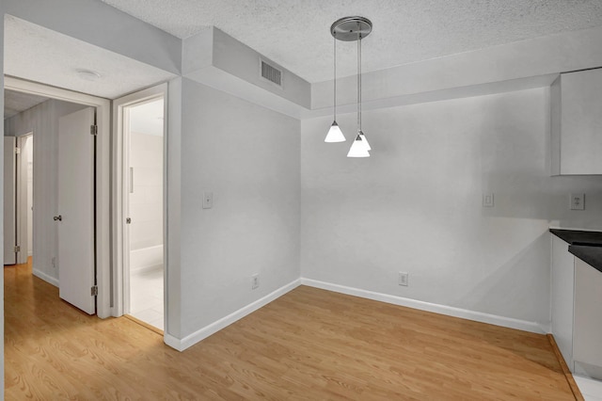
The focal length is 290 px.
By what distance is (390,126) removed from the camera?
10.6 feet

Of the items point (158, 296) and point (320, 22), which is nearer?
point (320, 22)

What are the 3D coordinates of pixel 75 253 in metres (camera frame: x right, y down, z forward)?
(-2.37, 0.56, 3.05)

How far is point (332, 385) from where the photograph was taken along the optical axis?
1947mm

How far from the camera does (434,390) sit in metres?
1.89

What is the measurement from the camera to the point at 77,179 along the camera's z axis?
3004 millimetres

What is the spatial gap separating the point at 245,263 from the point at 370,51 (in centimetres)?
234

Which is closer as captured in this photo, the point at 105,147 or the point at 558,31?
the point at 558,31

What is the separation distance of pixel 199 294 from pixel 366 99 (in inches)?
97.5

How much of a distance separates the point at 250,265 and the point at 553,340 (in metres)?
2.78

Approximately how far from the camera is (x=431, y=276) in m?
3.07

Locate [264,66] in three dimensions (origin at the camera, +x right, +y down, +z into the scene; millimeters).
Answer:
(-332, -1231, 2662)

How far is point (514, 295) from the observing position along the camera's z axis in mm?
2699

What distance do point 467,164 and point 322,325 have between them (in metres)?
2.12

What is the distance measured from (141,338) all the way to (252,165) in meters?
1.88

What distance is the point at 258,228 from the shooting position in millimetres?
3186

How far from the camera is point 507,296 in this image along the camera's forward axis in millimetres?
2725

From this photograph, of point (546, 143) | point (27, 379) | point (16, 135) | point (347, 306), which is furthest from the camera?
point (16, 135)

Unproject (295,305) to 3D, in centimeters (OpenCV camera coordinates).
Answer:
(-6, 118, 325)

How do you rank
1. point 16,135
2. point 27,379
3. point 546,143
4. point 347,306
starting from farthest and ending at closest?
point 16,135, point 347,306, point 546,143, point 27,379

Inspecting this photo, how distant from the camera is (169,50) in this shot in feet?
7.33

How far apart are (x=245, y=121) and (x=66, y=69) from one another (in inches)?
56.1

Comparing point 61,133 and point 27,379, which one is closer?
point 27,379
